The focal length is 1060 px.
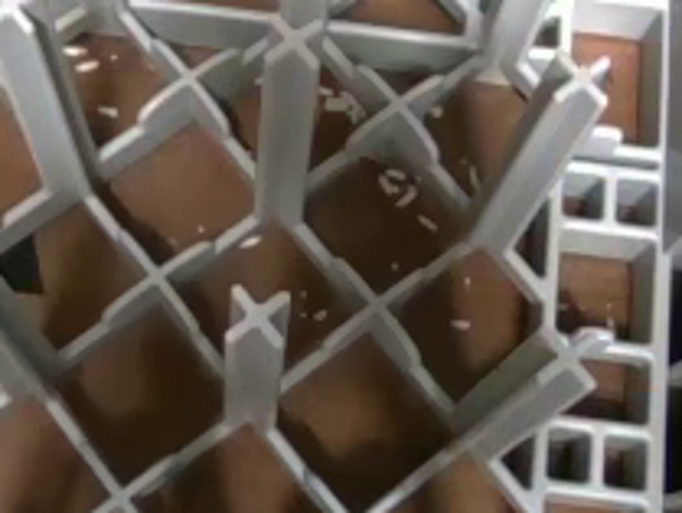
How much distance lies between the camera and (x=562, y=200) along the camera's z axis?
284mm

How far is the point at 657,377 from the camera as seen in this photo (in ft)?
0.870

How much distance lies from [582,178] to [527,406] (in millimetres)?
97

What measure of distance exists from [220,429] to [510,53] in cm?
12.5

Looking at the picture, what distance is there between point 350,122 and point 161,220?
0.188 ft

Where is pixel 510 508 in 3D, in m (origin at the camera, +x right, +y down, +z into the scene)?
(0.041, 0.062, 0.260)

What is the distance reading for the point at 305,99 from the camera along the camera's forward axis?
0.217 metres

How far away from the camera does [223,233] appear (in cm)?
27.9

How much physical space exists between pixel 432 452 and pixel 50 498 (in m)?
0.094

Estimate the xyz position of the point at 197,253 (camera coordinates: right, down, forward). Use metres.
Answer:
(-0.037, 0.000, 0.266)

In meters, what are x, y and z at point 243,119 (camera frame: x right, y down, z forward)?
(-0.027, -0.036, 0.288)

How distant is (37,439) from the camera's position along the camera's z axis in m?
0.254

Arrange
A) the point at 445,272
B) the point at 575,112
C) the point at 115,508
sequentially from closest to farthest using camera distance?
1. the point at 575,112
2. the point at 115,508
3. the point at 445,272

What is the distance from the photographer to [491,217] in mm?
257

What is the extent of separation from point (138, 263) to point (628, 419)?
0.128 meters

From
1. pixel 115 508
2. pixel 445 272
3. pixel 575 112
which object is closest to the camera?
pixel 575 112

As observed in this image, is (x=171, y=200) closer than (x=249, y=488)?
No

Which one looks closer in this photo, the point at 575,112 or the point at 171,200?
the point at 575,112

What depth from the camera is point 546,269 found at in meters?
0.276

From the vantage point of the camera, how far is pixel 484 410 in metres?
0.232

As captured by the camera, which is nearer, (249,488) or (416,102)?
(249,488)

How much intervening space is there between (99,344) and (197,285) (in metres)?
0.029

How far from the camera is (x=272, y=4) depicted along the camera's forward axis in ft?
0.980
